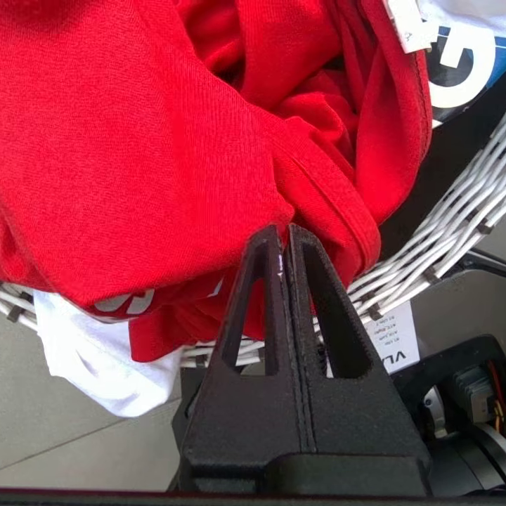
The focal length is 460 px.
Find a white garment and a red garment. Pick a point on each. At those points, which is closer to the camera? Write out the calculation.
White garment: at (129, 385), depth ≈ 27.9 cm
Red garment: at (164, 124), depth ≈ 12.1 cm
Comparison: 12.1 < 27.9
Closer: red garment
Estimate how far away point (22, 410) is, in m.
0.703
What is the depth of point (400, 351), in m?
0.446
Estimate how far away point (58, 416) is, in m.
0.726
